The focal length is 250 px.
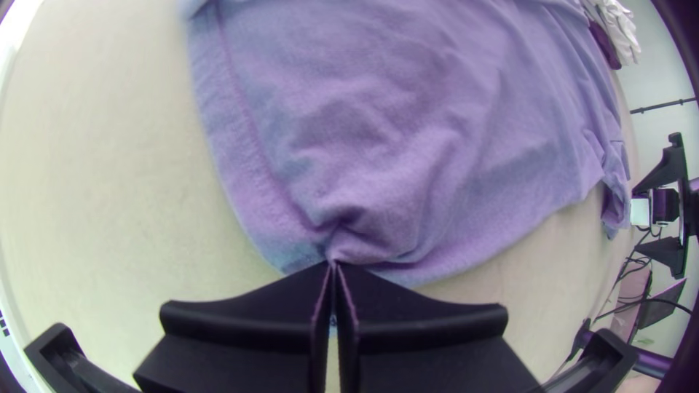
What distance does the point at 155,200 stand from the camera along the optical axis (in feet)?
0.337

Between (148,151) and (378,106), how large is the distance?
0.118 metres

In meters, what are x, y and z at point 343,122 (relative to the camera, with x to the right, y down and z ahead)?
(0.005, -0.035, 0.109)

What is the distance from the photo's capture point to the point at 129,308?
0.098 m

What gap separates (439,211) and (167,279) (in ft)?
0.464

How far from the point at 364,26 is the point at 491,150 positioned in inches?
3.97

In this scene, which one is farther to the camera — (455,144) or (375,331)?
(455,144)

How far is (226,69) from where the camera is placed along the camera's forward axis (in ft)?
0.348

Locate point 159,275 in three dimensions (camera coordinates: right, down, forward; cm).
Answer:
(-8.9, 3.8, 10.3)

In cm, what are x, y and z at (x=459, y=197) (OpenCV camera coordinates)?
(6.6, -0.2, 11.9)

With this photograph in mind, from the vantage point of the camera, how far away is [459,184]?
0.117m

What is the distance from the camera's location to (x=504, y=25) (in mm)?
128

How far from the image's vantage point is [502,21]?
0.420ft

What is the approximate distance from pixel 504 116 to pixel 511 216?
0.212 feet

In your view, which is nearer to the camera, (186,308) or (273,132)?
(186,308)

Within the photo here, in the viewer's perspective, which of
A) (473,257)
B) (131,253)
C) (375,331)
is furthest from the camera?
(473,257)

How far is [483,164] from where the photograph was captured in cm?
12.2

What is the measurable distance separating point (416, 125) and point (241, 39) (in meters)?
0.102

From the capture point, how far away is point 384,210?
103 mm

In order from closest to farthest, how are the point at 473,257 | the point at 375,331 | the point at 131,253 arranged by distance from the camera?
the point at 375,331 < the point at 131,253 < the point at 473,257

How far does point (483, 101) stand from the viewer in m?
0.121
